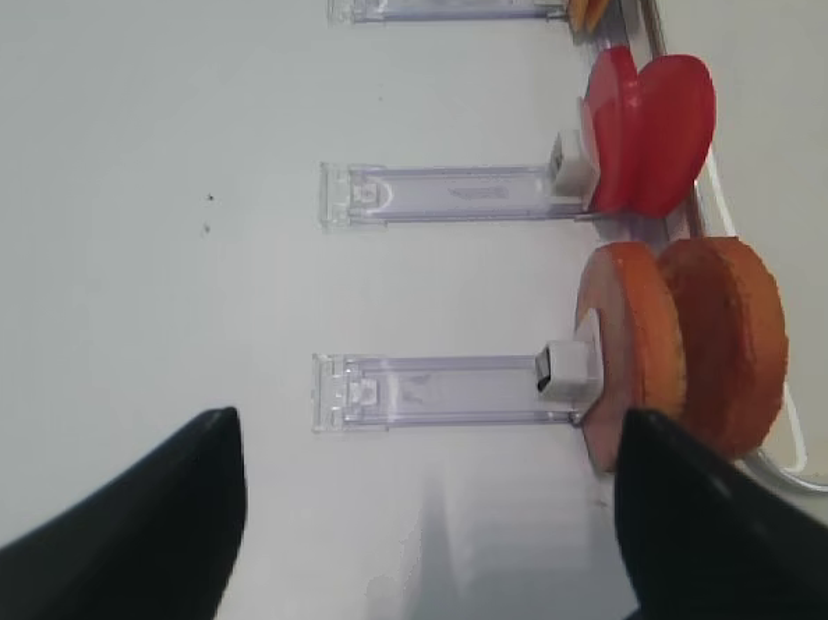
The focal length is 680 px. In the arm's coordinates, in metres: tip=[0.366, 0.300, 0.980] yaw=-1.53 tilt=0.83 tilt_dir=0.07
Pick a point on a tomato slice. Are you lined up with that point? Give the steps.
Tomato slice: pixel (678, 92)
Spot straight below the gripper: (440, 539)
Gap right in the image: about 0.114 m
Gap up in the image: about 0.186 m
Image right, in the arm's axes = (cos(yaw), sin(yaw)) = (cos(-1.53), sin(-1.53)) = (0.041, -0.999)
Image up, in the arm's axes = (-sin(yaw), cos(yaw)) = (0.999, 0.041)
Move = gap right * image right + gap up * image up = 0.114 * (0.041, -0.999) + 0.186 * (0.999, 0.041) = (0.190, -0.106) m
Target = tip + move = (0.366, 0.300) + (0.190, -0.106) = (0.556, 0.194) m
Length of the move = sqrt(0.190^2 + (-0.106)^2) = 0.218 m
Lined up (within 0.02 m)? 0.218 >= 0.02, so no
